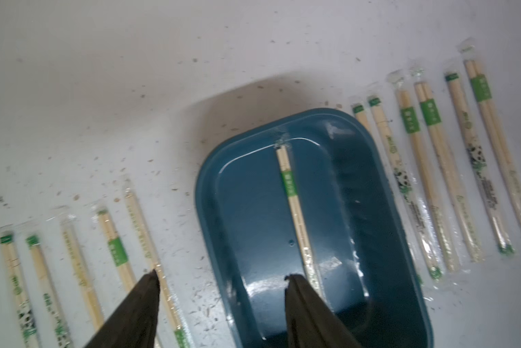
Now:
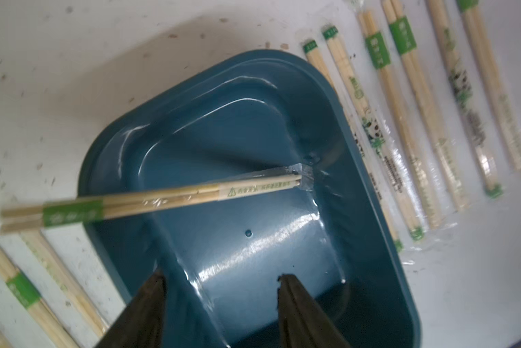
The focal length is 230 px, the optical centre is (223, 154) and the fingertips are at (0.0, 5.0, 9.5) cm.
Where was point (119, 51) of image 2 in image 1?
[221, 91]
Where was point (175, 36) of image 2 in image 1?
[262, 87]
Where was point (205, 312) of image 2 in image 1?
[249, 304]
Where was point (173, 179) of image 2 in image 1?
[241, 191]
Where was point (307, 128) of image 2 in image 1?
[352, 167]
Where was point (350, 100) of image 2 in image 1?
[385, 153]
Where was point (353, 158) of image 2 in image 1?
[385, 194]
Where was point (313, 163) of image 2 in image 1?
[349, 194]
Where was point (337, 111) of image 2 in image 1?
[375, 158]
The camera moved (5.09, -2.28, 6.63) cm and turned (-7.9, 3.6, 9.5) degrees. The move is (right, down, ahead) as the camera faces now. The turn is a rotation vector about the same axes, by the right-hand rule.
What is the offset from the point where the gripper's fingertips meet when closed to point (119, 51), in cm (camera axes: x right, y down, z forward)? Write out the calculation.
Match in image 1: (221, 91)
Lens distortion: small
Without the rotation = (221, 91) rotated by (7.9, -3.6, -9.5) degrees = (192, 58)
Disparity in x = 192 - 119 = 73 px
Pixels from centre = 192 - 223 = -31 px
Depth = (focal length * move right - pixels from centre * move ahead) / disparity = (230 * 5.09 - (-31) * 6.63) / 73 = (1170.7 - (-205.53)) / 73 = 1376.23 / 73 = 18.9 cm
Right of the camera: about -8.5 cm
Down from the camera: about -7.9 cm
Offset = (right, down, depth) - fingertips = (-8.5, -7.9, 18.9) - (0.0, 5.0, 9.5) = (-8.5, -12.9, 9.4) cm
Between the fingers? no
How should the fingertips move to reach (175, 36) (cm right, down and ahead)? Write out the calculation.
Match in image 1: (262, 87)
Lens distortion: small
Without the rotation = (262, 87) rotated by (7.9, -3.6, -9.5) degrees = (234, 47)
Disparity in x = 234 - 175 = 59 px
Pixels from centre = 234 - 223 = 11 px
Depth = (focal length * move right - pixels from centre * move ahead) / disparity = (230 * 5.09 - 11 * 6.63) / 59 = (1170.7 - 72.93) / 59 = 1097.77 / 59 = 18.6 cm
Right of the camera: about -3.8 cm
Down from the camera: about -9.0 cm
Offset = (right, down, depth) - fingertips = (-3.8, -9.0, 18.6) - (0.0, 5.0, 9.5) = (-3.8, -14.0, 9.1) cm
Between the fingers? no
